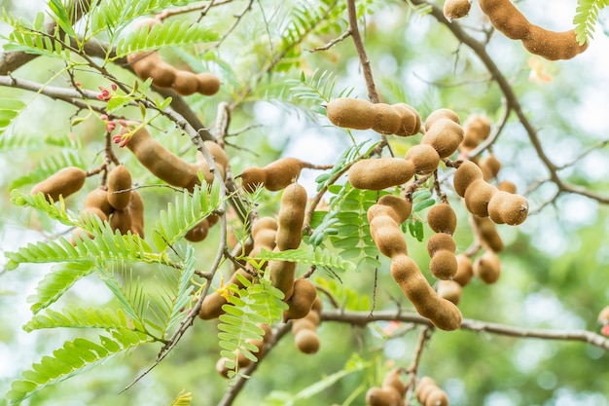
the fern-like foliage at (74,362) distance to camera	86.5 cm
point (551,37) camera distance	89.7 cm
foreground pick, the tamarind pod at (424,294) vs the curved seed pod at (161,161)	The tamarind pod
